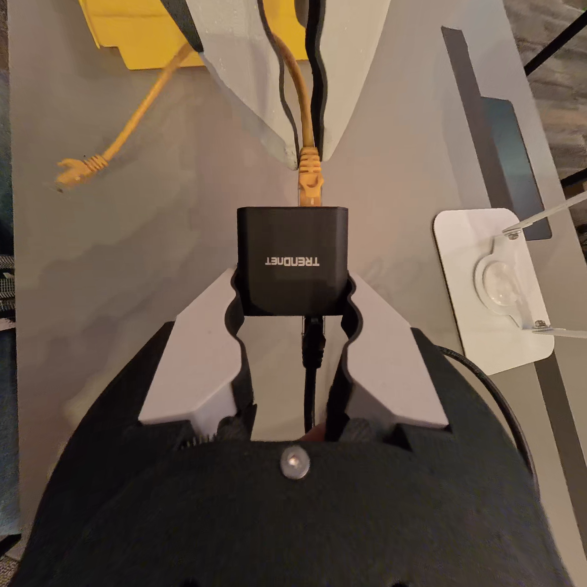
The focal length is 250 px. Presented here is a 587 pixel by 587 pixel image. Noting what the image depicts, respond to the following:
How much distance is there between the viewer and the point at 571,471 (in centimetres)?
33.5

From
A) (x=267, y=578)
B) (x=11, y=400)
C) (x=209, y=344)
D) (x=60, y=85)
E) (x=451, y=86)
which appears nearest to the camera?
(x=267, y=578)

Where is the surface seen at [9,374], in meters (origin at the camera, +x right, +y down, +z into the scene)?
(-0.255, 0.073, 0.221)

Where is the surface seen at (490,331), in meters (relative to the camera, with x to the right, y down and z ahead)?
(0.266, 0.051, 0.332)

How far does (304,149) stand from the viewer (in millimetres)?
114

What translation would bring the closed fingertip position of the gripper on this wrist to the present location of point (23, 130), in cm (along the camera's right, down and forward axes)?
(-24.8, -13.5, 7.3)

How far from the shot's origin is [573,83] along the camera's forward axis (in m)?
1.816

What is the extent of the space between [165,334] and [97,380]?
18.6 cm

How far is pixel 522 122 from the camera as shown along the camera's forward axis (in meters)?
0.433

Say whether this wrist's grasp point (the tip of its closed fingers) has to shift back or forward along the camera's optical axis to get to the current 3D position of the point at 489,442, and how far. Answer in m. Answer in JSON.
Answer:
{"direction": "back", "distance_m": 0.096}

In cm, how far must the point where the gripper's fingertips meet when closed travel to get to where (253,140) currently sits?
21.8

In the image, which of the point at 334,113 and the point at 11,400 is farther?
the point at 11,400

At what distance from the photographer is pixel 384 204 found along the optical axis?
1.066 feet

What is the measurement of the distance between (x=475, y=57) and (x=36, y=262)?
0.694 metres

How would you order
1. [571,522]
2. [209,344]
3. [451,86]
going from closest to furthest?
[209,344] → [571,522] → [451,86]

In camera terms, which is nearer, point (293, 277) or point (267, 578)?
point (267, 578)

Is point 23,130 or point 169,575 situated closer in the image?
point 169,575

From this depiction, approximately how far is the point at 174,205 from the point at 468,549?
0.292 m

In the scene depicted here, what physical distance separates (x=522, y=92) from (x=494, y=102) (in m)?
0.084

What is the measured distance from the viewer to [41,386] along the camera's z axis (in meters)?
0.200

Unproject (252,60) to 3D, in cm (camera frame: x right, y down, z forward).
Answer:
(-1.4, -8.0, 8.4)

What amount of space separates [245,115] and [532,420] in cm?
47.8

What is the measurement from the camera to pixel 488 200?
0.378m

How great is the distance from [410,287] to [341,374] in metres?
0.275

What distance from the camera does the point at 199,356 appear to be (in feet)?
0.254

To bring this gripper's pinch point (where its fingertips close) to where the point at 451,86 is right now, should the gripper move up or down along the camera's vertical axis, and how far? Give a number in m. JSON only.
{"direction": "up", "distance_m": 0.320}

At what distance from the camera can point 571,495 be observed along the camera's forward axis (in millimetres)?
329
